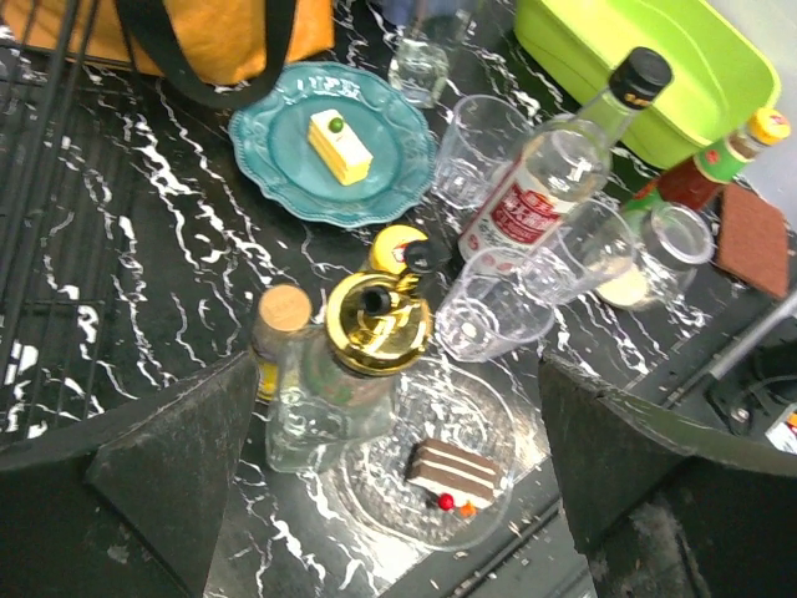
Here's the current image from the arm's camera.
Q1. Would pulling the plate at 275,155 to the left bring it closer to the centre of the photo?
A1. no

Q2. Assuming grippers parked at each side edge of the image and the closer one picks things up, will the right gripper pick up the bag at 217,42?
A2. no

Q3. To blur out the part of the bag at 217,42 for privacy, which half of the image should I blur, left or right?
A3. left

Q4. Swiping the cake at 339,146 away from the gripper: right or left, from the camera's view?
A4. left

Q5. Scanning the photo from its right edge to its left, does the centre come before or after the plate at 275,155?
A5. before

